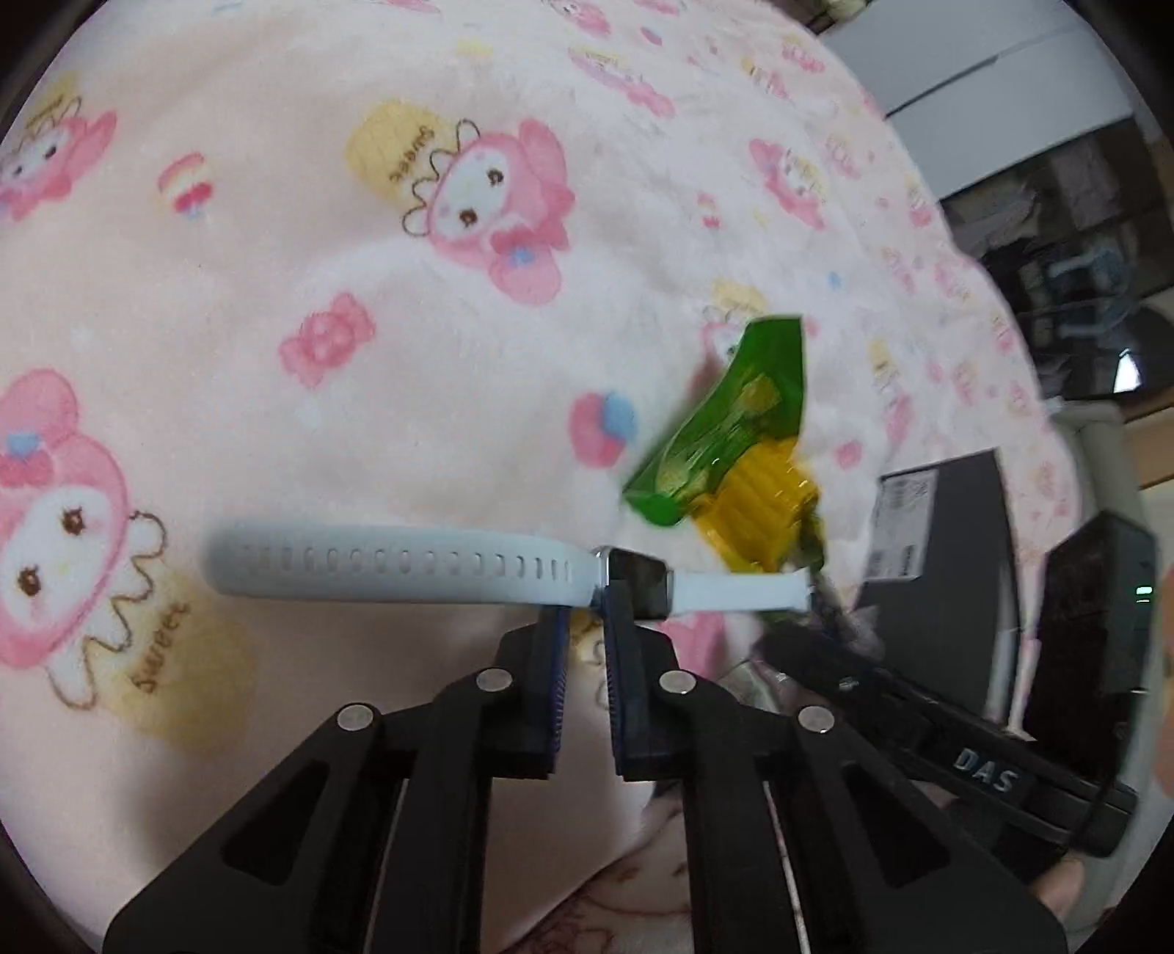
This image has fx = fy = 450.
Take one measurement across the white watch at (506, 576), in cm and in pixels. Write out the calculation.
True span: about 1.8 cm
Endpoints: (505, 603), (509, 533)
Apparent span = sqrt((509 - 505)^2 + (603 - 533)^2) = 70 px
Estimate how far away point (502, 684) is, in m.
0.077
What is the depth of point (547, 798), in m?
0.115
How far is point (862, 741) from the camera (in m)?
0.056
